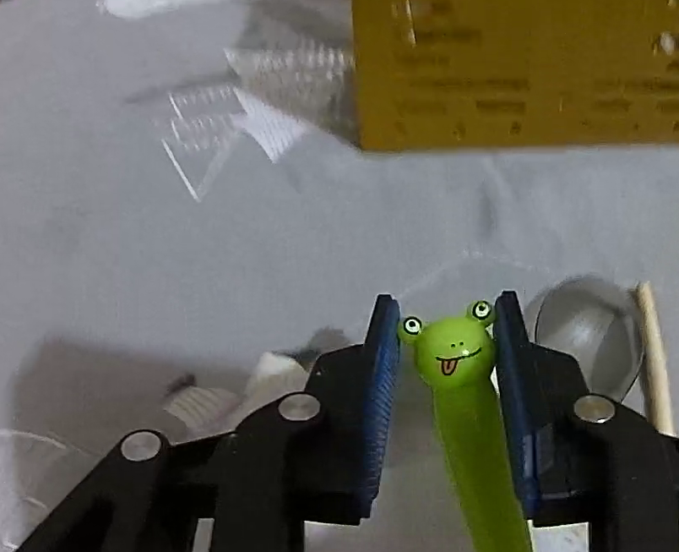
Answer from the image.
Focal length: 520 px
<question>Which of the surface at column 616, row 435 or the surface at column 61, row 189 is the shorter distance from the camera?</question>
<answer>The surface at column 616, row 435.</answer>
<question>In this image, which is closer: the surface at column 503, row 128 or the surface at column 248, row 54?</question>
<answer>The surface at column 503, row 128.</answer>
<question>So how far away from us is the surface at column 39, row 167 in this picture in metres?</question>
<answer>0.216 m.</answer>
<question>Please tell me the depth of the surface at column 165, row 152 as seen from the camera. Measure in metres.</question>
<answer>0.211 m.</answer>
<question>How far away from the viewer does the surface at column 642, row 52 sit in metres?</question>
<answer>0.151 m.</answer>
